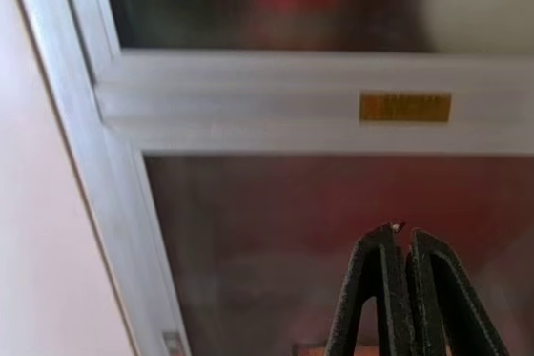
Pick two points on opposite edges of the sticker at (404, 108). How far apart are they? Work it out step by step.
Physical size ~ 9.2 cm
Endpoints: (359, 108), (450, 108)
Size in the image = 450 - 359 = 91 px
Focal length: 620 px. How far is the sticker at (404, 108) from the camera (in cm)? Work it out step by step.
Distance from the camera = focal length * physical size / size in the image = 620 * 9.2 / 91 = 62.7 cm
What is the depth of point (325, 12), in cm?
57.1
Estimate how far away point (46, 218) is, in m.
0.975
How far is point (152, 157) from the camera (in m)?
0.664
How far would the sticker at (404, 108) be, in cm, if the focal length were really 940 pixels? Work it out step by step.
Distance from the camera = focal length * physical size / size in the image = 940 * 9.2 / 91 = 95.0 cm
